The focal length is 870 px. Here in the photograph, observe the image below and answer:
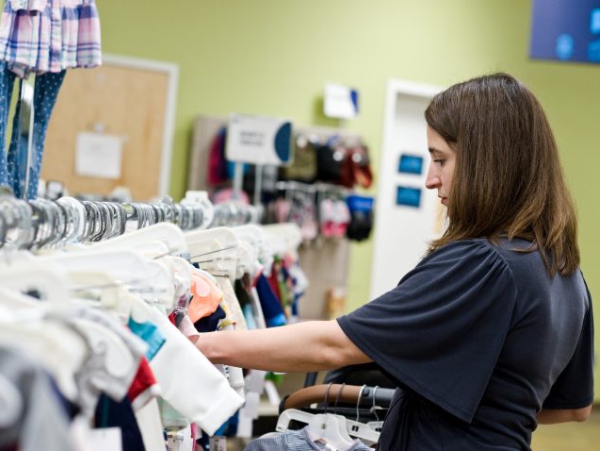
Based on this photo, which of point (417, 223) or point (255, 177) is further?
point (417, 223)

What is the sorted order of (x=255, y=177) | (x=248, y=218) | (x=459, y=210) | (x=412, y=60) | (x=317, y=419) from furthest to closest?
(x=412, y=60)
(x=255, y=177)
(x=248, y=218)
(x=317, y=419)
(x=459, y=210)

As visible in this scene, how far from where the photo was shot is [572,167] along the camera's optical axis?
841 cm

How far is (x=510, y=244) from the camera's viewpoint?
1.92 m

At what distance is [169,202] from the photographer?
9.52 feet

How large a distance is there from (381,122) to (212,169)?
178cm

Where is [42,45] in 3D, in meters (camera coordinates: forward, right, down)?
(3.06, -0.90, -0.63)

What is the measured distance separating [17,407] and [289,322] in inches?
142

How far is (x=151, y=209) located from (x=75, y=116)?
4.44 m

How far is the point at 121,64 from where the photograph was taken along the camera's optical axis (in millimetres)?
6907

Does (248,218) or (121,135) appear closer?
(248,218)

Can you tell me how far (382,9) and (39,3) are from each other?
5292mm

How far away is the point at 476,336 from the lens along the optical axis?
188cm

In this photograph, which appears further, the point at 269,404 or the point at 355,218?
the point at 355,218

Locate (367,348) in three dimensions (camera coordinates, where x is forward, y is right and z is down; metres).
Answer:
(1.87, 0.15, 0.26)

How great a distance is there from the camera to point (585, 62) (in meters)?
6.35

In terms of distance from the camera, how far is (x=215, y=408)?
64.3 inches

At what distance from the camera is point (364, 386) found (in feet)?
8.51

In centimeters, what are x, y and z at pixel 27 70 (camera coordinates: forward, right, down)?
(312, -97, -55)

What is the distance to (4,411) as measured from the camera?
0.91 metres

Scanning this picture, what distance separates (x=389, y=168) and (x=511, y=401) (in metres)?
6.16

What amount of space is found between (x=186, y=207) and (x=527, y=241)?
1.41 metres

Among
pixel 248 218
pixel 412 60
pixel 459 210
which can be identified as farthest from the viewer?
pixel 412 60
